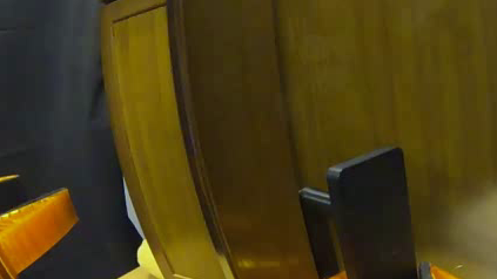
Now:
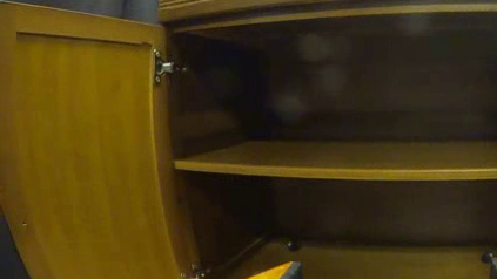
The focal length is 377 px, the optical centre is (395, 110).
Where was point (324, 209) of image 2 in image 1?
hidden
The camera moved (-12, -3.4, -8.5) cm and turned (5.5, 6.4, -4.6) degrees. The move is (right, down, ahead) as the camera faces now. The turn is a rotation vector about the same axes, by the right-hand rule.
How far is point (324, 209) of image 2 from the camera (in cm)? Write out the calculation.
Match in image 1: hidden, so can't triangulate
Estimated depth ~ 86.3 cm
